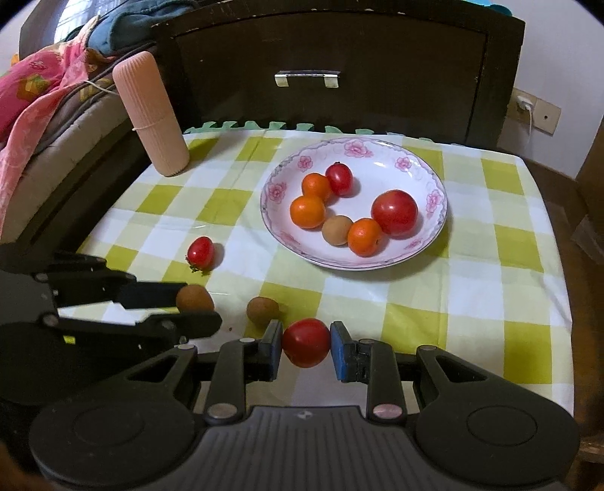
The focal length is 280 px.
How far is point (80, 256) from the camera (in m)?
0.14
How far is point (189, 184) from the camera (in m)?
0.36
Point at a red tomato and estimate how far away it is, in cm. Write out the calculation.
Position in the image: (307, 342)
Edge pixels: (287, 355), (327, 328)
Apparent size = sqrt((327 - 287)^2 + (355 - 328)^2) = 48 px
Physical size: about 2.5 cm
Depth = focal length * physical size / apparent size = 280 * 2.5 / 48 = 14.6 cm
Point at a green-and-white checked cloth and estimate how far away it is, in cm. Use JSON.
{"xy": [485, 294], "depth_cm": 21.8}
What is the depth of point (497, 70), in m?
0.22
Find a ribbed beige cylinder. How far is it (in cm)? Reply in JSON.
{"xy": [139, 84], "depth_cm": 24.6}
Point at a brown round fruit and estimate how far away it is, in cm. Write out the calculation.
Position in the image: (336, 227)
Edge pixels: (331, 245), (340, 215)
Apparent size = sqrt((340 - 331)^2 + (245 - 215)^2) = 31 px
Physical size: about 2.8 cm
Depth = focal length * physical size / apparent size = 280 * 2.8 / 31 = 25.3 cm
